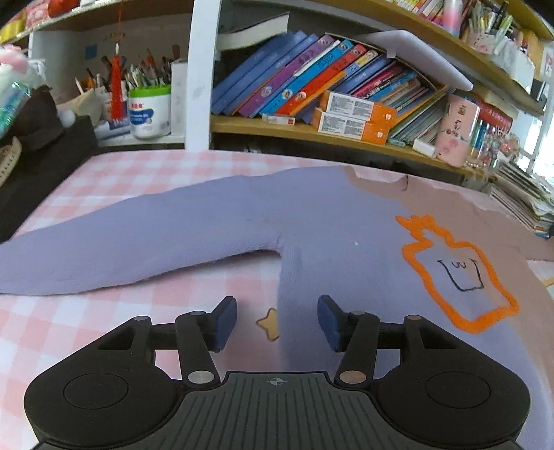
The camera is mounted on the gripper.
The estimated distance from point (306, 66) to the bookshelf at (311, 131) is 133 mm.
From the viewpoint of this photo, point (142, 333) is 78 mm away.
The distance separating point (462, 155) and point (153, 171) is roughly 625 mm.
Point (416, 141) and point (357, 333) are 549 mm apart.
